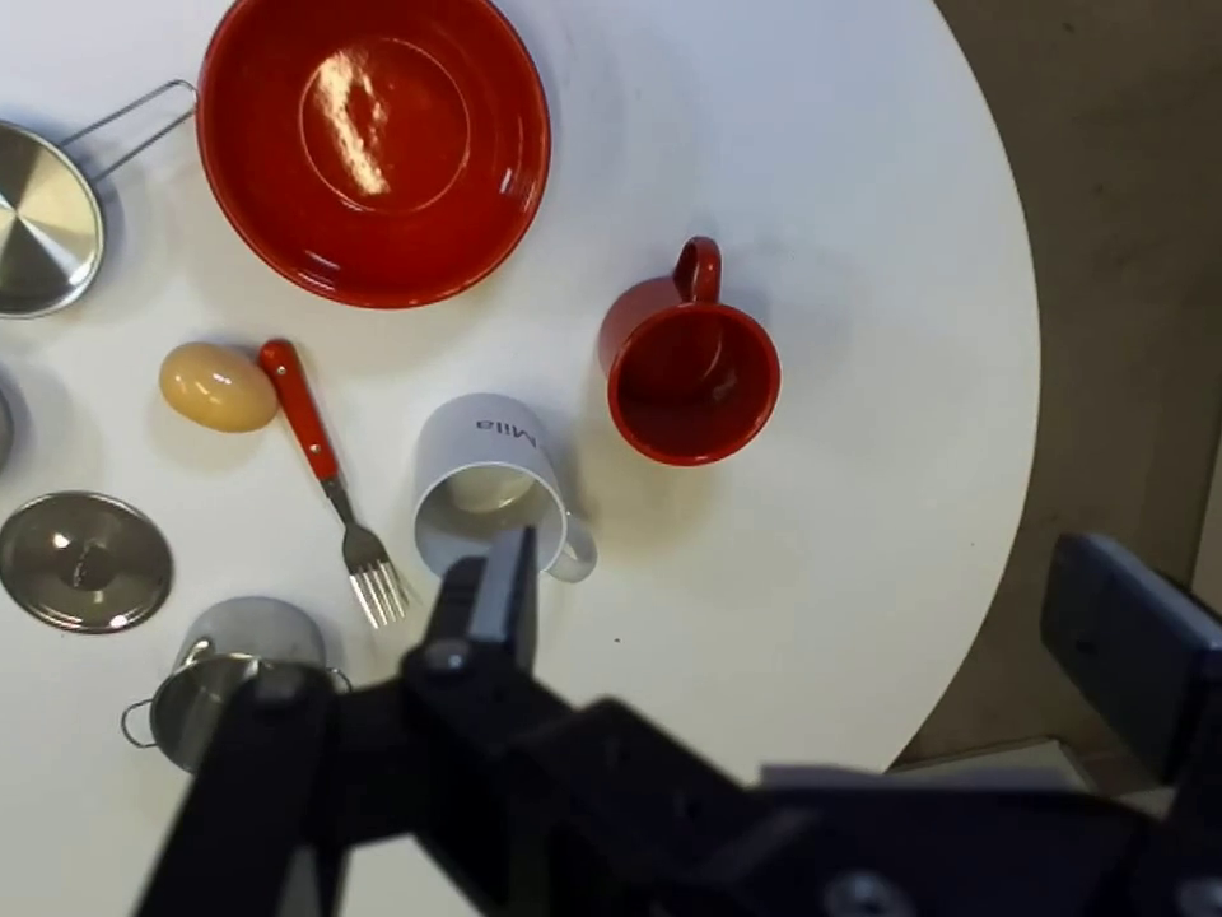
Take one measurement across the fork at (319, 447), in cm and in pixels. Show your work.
Real size ≈ 19.1 cm
Edges: (275, 339), (392, 621)
Size in the image = √((392 − 275)² + (621 − 339)²) = 305 px
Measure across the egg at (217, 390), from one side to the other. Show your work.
Real size ≈ 4.4 cm
Edges: (206, 426), (232, 348)
Size in the image = √((232 − 206)² + (426 − 348)²) = 82 px
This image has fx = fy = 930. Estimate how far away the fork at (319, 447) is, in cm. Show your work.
Distance from the camera = focal length × real size ÷ size in the image = 930 × 19.1 ÷ 305 = 58.2 cm
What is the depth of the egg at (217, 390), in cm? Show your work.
Distance from the camera = focal length × real size ÷ size in the image = 930 × 4.4 ÷ 82 = 49.9 cm
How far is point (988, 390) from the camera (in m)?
0.599
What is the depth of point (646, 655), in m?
0.649
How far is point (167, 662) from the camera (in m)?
0.596
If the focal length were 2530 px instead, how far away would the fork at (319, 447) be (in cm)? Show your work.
Distance from the camera = focal length × real size ÷ size in the image = 2530 × 19.1 ÷ 305 = 158.4 cm
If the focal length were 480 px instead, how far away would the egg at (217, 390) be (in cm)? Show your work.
Distance from the camera = focal length × real size ÷ size in the image = 480 × 4.4 ÷ 82 = 25.8 cm
